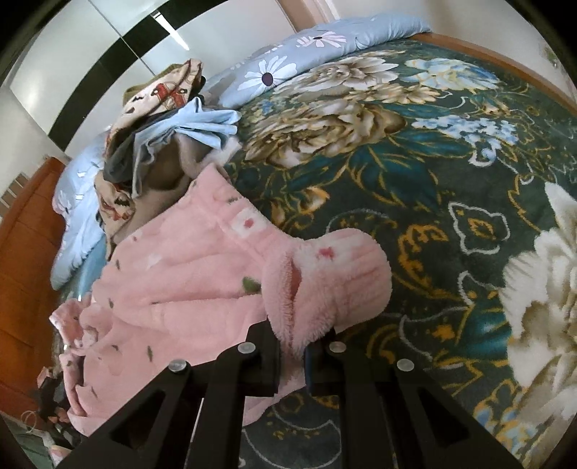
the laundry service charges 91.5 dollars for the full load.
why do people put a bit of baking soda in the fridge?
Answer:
it helps soak up bad smells.
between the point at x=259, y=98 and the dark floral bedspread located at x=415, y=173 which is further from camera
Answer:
the point at x=259, y=98
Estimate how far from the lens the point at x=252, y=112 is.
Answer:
approx. 15 inches
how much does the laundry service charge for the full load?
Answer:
it charges 91.5 dollars.
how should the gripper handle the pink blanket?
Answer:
pinch a thick fold of it gently and lift slowly so it doesn't slip or snag.
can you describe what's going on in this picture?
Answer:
a black two-fingered gripper is reaching over a bed, right by a soft pink blanket that's bunched up between its fingers. the bed has a dark cover with big cream flowers, and there's a pile of folded clothes and some light blue pillows with daisies towards the back. a wooden bed frame shows at the edges.
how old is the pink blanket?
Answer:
i can't tell its age from a photo.
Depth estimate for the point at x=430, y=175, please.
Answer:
approx. 6 inches
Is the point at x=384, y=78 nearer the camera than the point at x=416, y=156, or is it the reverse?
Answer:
the point at x=416, y=156
